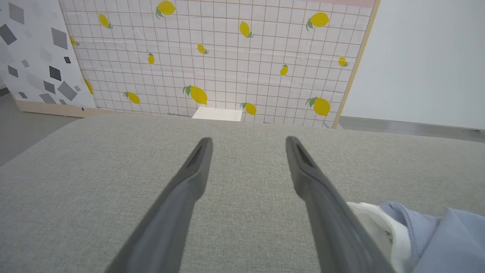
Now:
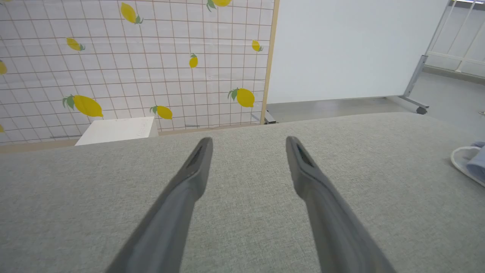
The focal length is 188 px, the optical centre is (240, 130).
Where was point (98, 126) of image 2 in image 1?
[202, 111]
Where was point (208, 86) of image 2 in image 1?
[291, 92]
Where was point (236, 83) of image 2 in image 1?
[316, 92]
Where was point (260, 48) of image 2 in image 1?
[346, 64]
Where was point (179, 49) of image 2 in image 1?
[275, 59]
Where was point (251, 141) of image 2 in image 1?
[340, 136]
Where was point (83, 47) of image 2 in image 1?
[207, 52]
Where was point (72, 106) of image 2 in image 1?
[188, 93]
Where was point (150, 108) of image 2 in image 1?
[241, 104]
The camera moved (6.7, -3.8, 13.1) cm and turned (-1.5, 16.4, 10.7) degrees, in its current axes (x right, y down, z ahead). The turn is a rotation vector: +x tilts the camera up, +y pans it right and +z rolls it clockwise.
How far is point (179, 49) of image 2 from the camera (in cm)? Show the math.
Same point in image 1: (275, 59)
Lens distortion: small
Without the rotation = (275, 59) rotated by (1.5, -16.4, -10.7) degrees = (207, 53)
Disparity in x = 207 - 179 = 28 px
Pixels from centre = 207 - 240 = -33 px
Depth = (focal length * move right - pixels from centre * move ahead) / disparity = (188 * 6.7 - (-33) * 13.1) / 28 = (1259.6 - (-432.3)) / 28 = 1691.9 / 28 = 60.4 cm
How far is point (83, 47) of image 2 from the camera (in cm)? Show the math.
Same point in image 1: (207, 52)
Lens distortion: too large to triangulate
Depth: about 52.9 cm
